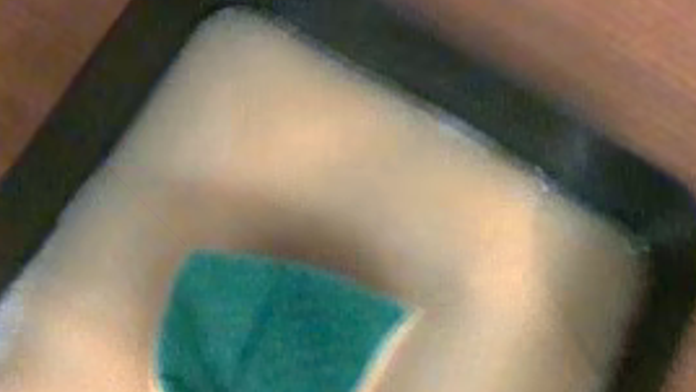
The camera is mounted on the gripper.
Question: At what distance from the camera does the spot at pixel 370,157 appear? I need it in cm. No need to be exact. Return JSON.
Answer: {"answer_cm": 29}

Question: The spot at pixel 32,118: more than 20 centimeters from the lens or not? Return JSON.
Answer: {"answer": true}

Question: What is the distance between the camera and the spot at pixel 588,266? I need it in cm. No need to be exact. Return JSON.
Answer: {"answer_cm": 28}

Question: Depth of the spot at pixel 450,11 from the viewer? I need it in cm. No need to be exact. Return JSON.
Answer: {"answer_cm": 32}

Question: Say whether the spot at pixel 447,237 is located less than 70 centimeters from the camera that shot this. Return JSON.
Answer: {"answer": true}

